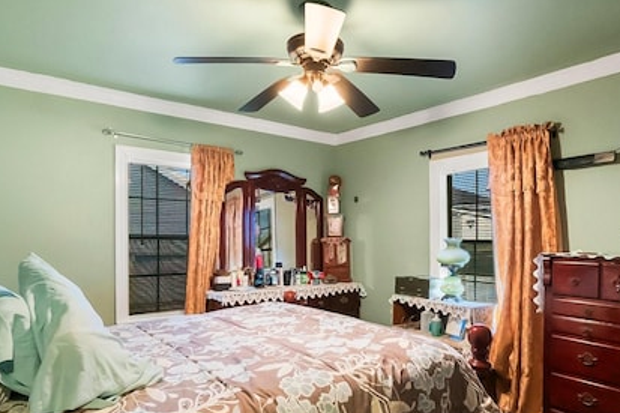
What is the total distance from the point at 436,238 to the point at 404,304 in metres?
0.69

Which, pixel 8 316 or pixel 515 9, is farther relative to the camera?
pixel 515 9

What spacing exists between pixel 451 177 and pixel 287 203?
1.78m

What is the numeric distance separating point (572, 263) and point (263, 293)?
2534 millimetres

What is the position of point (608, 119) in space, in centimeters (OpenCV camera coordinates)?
(205, -59, 265)

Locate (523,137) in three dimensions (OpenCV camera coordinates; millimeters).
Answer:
(1616, -517, 2951)

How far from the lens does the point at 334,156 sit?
486 cm

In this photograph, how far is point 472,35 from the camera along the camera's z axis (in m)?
2.40

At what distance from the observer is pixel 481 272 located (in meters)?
3.48

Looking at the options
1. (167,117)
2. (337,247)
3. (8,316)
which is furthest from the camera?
(337,247)

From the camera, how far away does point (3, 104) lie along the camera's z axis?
3.05 meters

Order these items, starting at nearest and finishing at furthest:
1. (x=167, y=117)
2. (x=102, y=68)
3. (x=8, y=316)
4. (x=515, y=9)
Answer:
(x=8, y=316) → (x=515, y=9) → (x=102, y=68) → (x=167, y=117)

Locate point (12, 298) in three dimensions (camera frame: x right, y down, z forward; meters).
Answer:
(-1.07, 0.34, 1.50)

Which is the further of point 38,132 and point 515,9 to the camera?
point 38,132

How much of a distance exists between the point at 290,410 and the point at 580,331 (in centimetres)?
196

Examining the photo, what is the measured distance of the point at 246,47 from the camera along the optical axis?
2.60 m

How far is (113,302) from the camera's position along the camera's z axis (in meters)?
3.40

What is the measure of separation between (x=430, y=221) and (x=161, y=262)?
8.34 ft

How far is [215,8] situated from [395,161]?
2.46 metres

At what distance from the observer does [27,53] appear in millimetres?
2772

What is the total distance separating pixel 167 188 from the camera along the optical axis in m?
3.82

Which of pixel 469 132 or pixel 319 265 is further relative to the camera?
pixel 319 265

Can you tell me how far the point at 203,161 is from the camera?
150 inches
